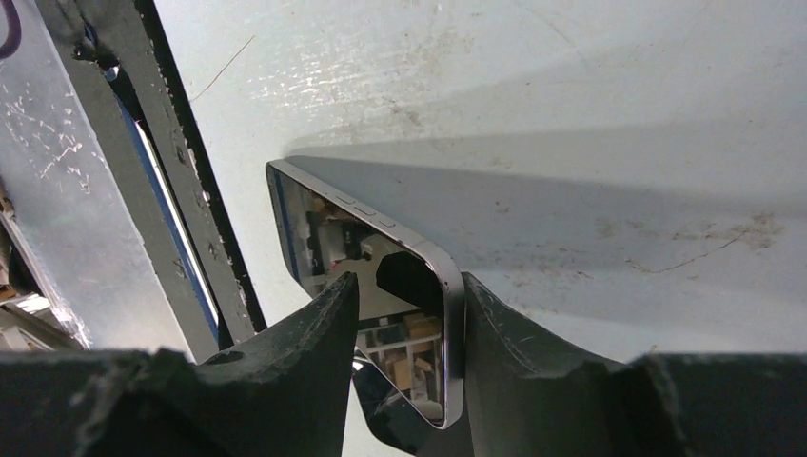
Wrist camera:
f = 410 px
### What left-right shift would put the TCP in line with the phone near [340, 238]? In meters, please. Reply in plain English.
To line the gripper up with the phone near [340, 238], it needs to move 0.029 m left.

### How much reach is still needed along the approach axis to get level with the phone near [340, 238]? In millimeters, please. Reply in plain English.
The phone near [340, 238] lies ahead of the gripper tips, along the gripper axis, by 30 mm.

